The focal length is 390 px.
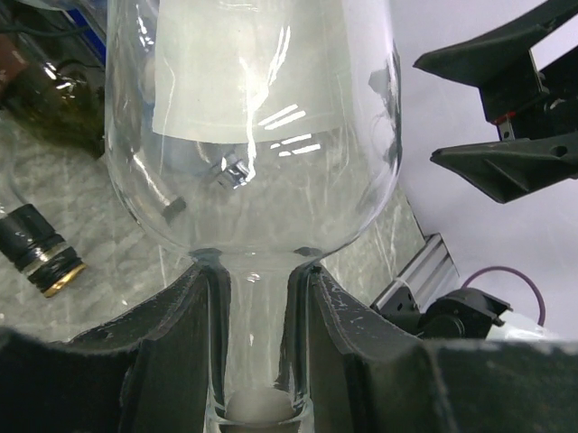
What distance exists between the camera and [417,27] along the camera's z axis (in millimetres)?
636

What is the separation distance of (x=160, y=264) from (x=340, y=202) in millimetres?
250

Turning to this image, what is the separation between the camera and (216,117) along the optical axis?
0.377 feet

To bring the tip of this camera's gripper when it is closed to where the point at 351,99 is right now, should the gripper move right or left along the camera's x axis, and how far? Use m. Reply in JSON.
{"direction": "right", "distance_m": 0.029}

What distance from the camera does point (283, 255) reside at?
127 mm

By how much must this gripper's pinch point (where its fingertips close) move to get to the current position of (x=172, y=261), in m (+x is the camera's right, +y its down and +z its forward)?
(-0.094, 0.022, 0.198)

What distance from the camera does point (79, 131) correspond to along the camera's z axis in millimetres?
258

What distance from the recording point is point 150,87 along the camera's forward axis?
0.11m

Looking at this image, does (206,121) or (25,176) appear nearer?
(206,121)

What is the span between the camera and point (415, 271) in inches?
25.21

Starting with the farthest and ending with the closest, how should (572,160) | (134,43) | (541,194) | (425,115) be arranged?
(425,115)
(541,194)
(572,160)
(134,43)

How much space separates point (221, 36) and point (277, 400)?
11.2cm

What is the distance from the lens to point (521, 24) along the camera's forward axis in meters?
0.31

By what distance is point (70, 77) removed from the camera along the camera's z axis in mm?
250

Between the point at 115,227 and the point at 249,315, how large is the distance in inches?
9.13

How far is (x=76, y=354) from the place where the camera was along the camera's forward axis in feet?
0.13

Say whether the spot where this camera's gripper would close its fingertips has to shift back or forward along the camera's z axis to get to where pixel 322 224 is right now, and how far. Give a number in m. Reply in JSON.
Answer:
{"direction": "back", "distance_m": 0.022}

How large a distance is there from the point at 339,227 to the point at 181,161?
0.180ft

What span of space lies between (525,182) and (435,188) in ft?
1.39

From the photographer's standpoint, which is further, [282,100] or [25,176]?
[25,176]

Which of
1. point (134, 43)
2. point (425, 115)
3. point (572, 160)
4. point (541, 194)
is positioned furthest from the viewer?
point (425, 115)

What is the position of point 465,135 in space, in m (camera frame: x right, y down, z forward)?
(0.293, -0.134, 0.652)

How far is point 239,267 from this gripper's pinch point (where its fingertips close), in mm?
24

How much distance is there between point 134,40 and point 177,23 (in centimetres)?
1.5

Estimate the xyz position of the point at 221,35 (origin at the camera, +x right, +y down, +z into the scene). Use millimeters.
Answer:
(-19, -50, 108)

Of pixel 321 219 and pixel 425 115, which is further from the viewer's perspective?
pixel 425 115

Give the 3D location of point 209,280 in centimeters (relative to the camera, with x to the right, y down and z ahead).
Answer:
(-2.4, 1.9, 11.7)
